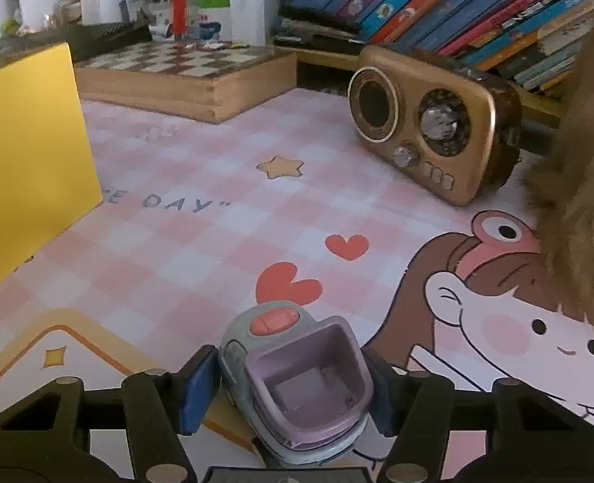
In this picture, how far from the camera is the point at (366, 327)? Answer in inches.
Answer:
7.3 in
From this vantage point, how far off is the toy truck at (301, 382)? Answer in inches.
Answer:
4.6 in
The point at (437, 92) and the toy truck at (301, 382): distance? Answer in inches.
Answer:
8.1 in
